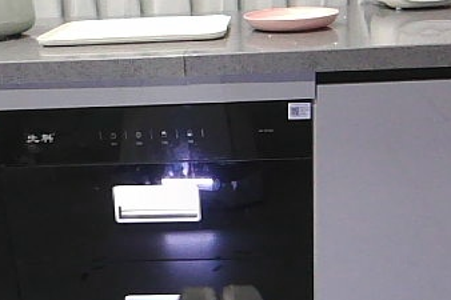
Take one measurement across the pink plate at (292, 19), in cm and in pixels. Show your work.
Physical size ~ 18.3 cm
Endpoints: (244, 19), (335, 19)
Size in pixels = 335 - 244 = 91 px
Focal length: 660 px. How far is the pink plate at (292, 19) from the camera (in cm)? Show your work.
Depth = focal length * physical size / size in pixels = 660 * 18.3 / 91 = 132.7 cm
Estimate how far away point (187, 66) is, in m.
1.143
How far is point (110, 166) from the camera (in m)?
1.234
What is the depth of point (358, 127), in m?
1.172
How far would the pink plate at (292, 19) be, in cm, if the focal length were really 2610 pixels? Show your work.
Depth = focal length * physical size / size in pixels = 2610 * 18.3 / 91 = 524.9 cm
